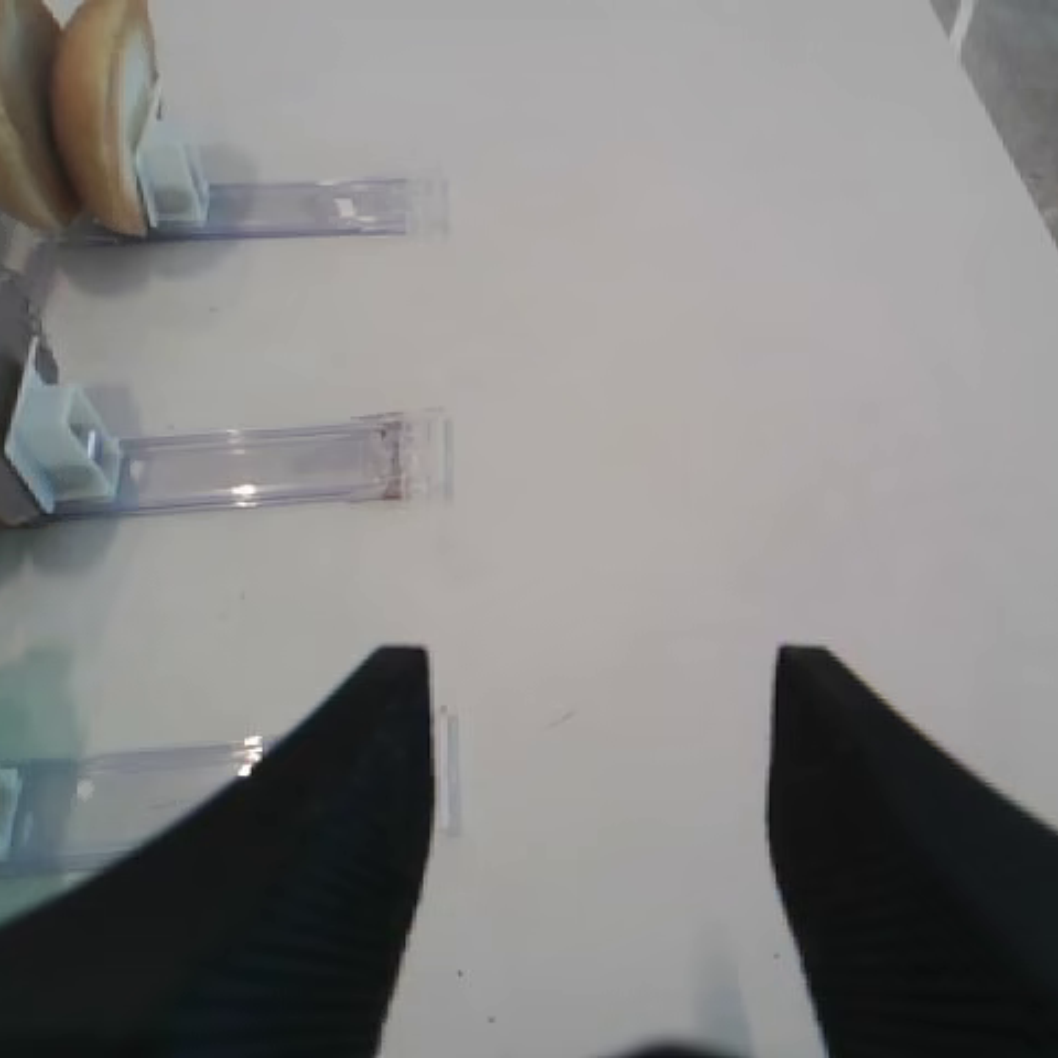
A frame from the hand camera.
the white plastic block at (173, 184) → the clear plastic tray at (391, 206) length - 9.2 centimetres
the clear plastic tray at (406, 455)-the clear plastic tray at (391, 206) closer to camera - the clear plastic tray at (406, 455)
